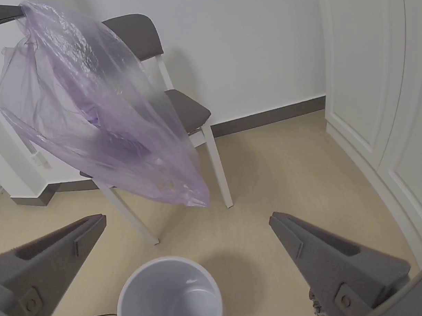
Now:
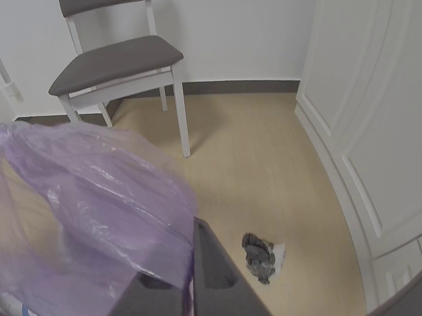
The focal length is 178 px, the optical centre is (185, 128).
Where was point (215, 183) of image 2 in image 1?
[265, 230]
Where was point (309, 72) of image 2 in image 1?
[333, 89]
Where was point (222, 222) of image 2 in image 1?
[281, 271]
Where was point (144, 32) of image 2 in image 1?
[161, 88]
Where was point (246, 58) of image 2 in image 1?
[265, 89]
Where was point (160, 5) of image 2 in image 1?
[170, 57]
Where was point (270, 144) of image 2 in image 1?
[311, 174]
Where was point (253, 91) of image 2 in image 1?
[278, 119]
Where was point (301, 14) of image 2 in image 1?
[308, 31]
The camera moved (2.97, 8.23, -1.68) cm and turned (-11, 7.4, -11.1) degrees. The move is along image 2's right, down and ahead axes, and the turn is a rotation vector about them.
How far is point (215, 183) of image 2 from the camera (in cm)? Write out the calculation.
Same point in image 1: (265, 230)
Lens distortion: too large to triangulate
Depth ≈ 64.6 cm
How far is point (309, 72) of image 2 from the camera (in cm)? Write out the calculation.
Same point in image 1: (333, 89)
Lens distortion: too large to triangulate
Depth ≈ 69.6 cm
